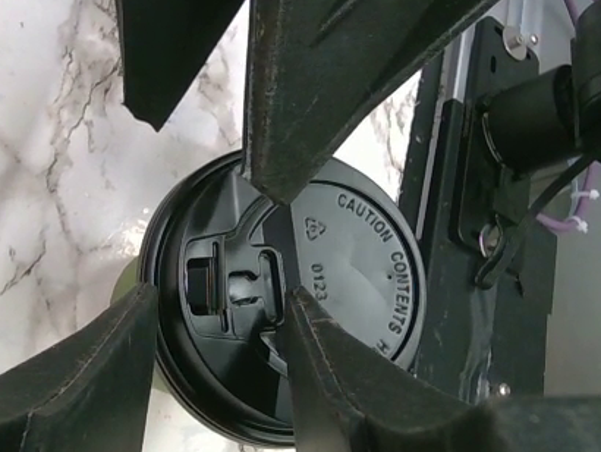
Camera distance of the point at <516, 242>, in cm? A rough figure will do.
42 cm.
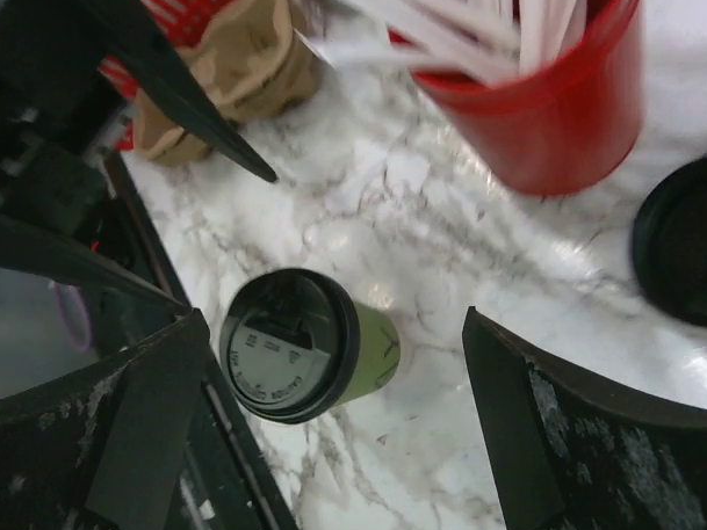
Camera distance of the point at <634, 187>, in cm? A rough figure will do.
28 cm.
